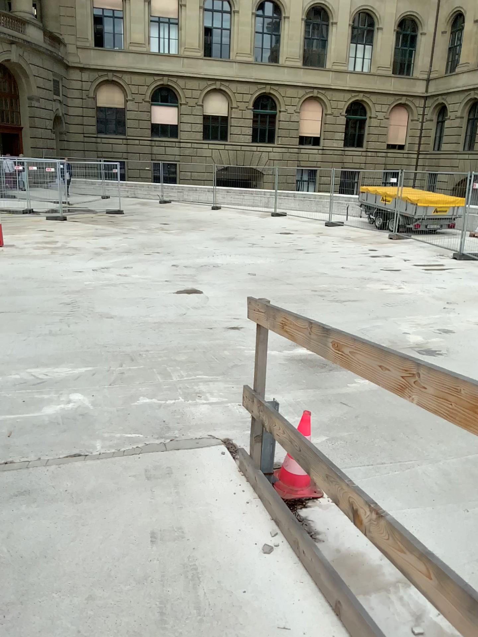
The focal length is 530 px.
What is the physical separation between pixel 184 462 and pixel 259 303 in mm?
1134

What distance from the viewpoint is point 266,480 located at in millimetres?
3061

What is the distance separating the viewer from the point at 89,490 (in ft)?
9.50

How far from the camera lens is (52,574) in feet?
7.24

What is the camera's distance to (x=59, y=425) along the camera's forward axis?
3.74 m

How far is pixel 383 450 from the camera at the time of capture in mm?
3570

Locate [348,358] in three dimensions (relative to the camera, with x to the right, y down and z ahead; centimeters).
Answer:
(38, 15, 184)

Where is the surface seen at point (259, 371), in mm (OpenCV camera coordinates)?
(109, 312, 3041)

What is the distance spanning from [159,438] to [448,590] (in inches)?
97.8

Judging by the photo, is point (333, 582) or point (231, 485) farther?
point (231, 485)

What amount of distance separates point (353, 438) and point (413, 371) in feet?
7.81

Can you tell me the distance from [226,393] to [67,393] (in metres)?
1.30

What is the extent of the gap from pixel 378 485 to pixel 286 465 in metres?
0.59

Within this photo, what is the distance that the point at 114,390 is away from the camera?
4.38 m

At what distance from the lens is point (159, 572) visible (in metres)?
2.22

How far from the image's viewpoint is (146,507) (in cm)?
272

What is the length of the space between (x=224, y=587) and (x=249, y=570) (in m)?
0.15

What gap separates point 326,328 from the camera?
203 cm

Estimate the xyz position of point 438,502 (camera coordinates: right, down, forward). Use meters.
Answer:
(1.16, 1.09, 3.09)
